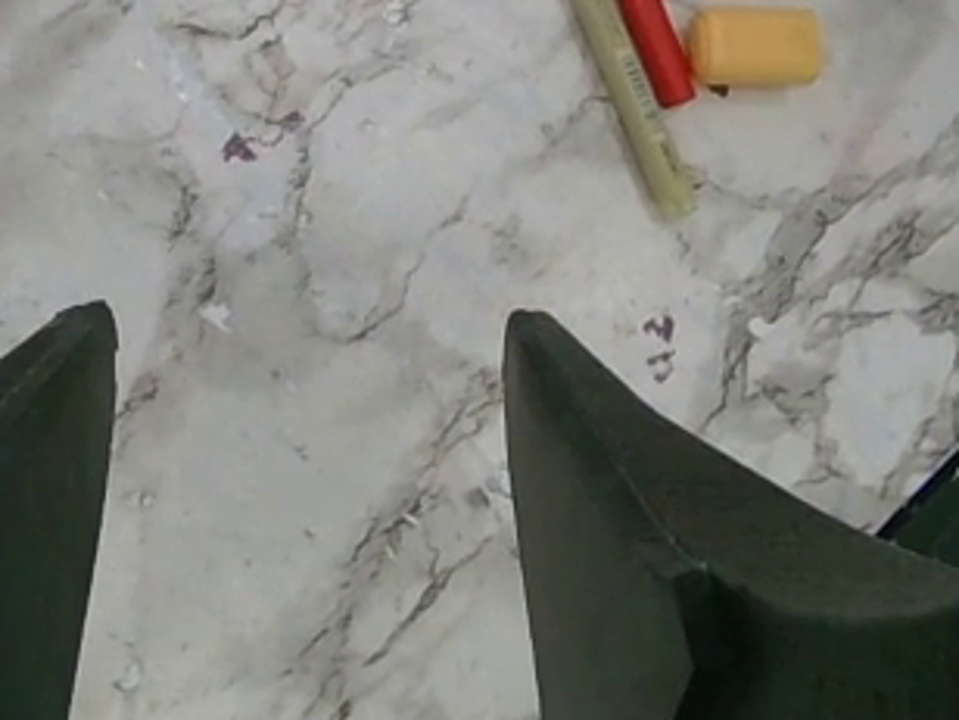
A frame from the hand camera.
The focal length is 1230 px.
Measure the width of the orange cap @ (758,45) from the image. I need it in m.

Approximately 0.023 meters.

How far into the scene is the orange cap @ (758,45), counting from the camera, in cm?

That's 36.6 centimeters.

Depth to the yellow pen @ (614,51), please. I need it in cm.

Roughly 36.6 centimeters from the viewpoint.

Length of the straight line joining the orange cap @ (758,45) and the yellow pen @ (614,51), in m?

roughly 0.043 meters

